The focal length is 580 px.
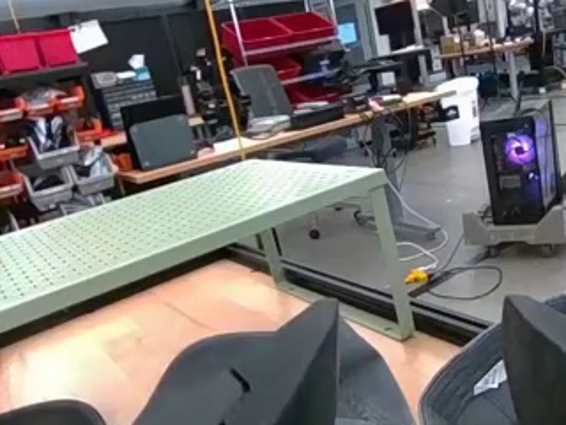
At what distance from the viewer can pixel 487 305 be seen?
2385mm

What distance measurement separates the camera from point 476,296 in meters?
2.505

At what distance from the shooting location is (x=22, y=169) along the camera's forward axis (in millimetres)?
2454

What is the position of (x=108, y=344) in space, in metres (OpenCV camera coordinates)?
(-0.186, 0.144, 0.649)

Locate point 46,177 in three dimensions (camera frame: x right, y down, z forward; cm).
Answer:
(-95.5, -14.0, 249.4)

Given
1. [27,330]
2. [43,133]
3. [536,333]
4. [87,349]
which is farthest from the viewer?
[43,133]

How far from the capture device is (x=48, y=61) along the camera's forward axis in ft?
8.145

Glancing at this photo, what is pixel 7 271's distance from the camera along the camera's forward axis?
419 mm

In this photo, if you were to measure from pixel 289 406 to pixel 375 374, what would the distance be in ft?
1.163

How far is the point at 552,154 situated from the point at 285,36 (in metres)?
4.218

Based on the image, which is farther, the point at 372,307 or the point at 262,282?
the point at 262,282

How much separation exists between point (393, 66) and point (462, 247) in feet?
10.593

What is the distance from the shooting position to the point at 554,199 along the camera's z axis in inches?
113.57

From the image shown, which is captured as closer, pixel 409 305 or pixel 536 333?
pixel 536 333

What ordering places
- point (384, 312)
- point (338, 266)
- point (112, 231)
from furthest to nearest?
point (338, 266), point (384, 312), point (112, 231)

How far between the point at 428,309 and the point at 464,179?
165.72 inches

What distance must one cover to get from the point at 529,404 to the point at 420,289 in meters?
2.754

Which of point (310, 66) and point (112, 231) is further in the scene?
point (310, 66)

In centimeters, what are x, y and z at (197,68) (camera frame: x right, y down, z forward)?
(-84.8, -147.9, 605.0)

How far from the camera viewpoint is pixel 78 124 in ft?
8.473

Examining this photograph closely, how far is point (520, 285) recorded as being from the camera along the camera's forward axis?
248.6 cm

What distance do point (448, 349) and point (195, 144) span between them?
2.406 metres

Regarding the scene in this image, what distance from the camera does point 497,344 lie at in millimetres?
303
